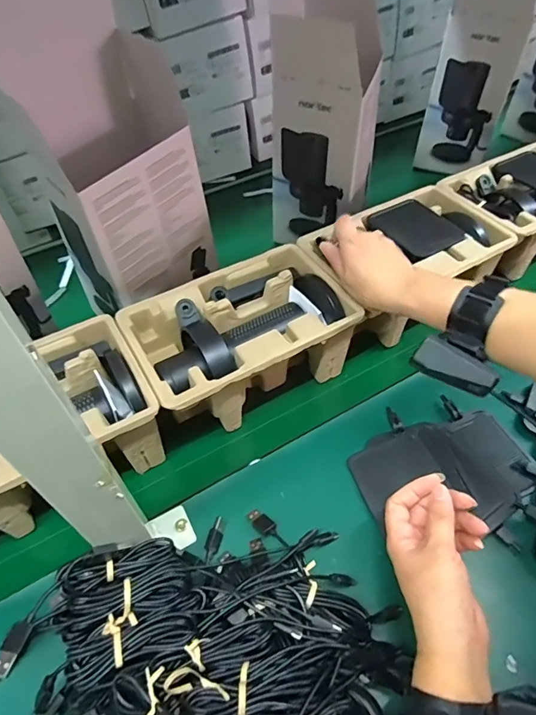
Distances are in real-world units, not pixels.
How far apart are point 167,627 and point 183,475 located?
0.606ft

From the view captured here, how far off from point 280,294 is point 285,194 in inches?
8.09

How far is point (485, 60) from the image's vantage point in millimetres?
687

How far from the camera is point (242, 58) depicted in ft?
2.344

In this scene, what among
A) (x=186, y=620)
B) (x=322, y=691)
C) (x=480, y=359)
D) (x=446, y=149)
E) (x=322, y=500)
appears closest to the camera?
(x=322, y=691)

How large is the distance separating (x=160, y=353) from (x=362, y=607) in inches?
12.44

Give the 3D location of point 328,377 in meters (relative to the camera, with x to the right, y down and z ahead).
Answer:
(0.072, 0.024, 0.538)

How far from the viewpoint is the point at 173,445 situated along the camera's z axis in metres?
0.504

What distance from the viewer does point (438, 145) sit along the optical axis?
2.628ft

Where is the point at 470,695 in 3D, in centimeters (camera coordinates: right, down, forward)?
(12.5, 20.9, 28.3)

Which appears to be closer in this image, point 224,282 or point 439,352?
point 439,352

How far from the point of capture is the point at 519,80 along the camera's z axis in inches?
33.38

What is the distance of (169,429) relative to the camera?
0.505m

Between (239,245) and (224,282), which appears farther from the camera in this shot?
(239,245)

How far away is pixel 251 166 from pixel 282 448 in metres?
0.582

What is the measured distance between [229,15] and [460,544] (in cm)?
75.0

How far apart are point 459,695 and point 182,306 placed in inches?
15.60

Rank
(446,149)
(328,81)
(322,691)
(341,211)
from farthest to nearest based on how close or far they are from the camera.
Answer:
(446,149) → (341,211) → (328,81) → (322,691)

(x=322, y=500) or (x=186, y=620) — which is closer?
(x=186, y=620)

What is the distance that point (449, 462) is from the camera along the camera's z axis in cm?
45.4

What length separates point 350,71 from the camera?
0.496 m

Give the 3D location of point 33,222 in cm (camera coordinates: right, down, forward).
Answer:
(-36.4, -20.9, 71.0)

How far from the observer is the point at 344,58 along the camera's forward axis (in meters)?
0.490
